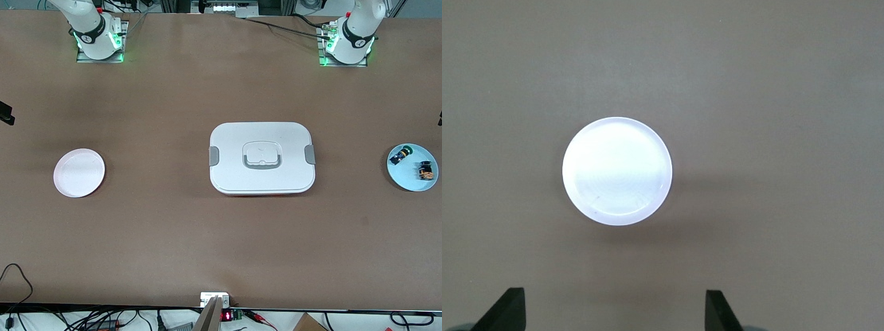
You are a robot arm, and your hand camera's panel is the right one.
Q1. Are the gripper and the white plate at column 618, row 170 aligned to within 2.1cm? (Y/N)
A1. N.

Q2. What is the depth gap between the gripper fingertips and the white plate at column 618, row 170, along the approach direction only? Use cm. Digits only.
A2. 36.7

